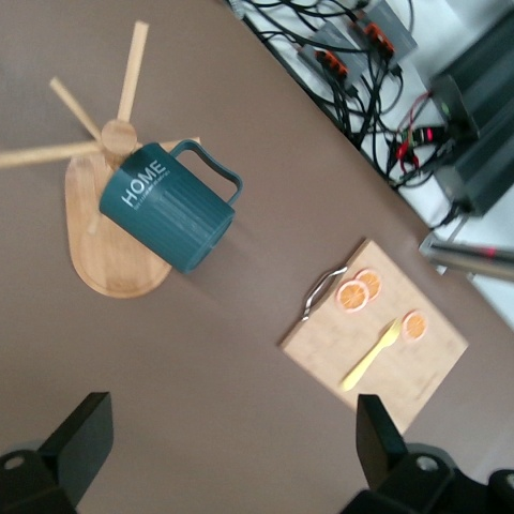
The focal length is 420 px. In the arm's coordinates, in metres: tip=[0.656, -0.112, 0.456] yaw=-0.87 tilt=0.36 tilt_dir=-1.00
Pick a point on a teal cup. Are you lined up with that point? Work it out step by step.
Teal cup: at (153, 197)
Spot straight below the gripper: (140, 268)
Error right in the picture ≈ -0.004 m
Error up in the picture ≈ 0.092 m
Picture right, in the arm's axes = (cos(yaw), sin(yaw)) = (cos(-0.87), sin(-0.87)) = (0.645, -0.764)
Picture up, in the arm's axes = (-sin(yaw), cos(yaw)) = (0.764, 0.645)
Move = error right × picture right + error up × picture up = -0.004 × (0.645, -0.764) + 0.092 × (0.764, 0.645) = (0.068, 0.062) m
Goal = tip + move = (0.656, -0.112) + (0.068, 0.062) = (0.724, -0.050) m
Distance to move = √(0.068² + 0.062²) = 0.092 m
Lined up (within 0.02 m)? 0.092 ≥ 0.02, so no
